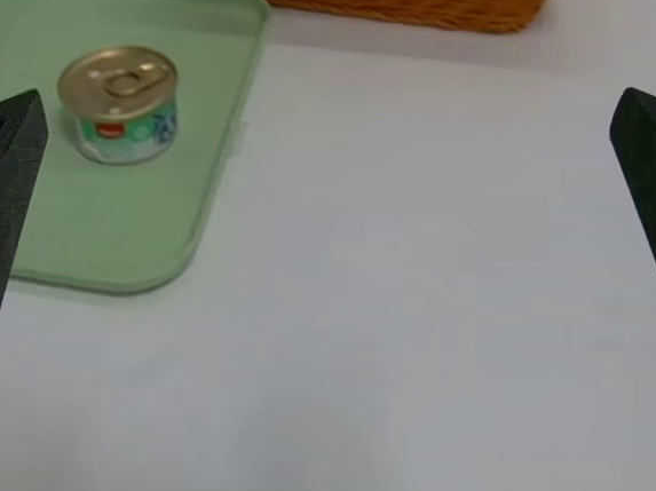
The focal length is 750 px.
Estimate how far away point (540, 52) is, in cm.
49.3
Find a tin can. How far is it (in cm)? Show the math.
Location: (116, 85)
Opposite edges: (64, 104), (175, 104)
Size in the image = 175 - 64 = 111 px
Physical size: about 5.8 cm
Distance from the camera = focal length * physical size / size in the image = 750 * 5.8 / 111 = 39.2 cm
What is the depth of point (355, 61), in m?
0.483
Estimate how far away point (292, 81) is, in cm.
46.8
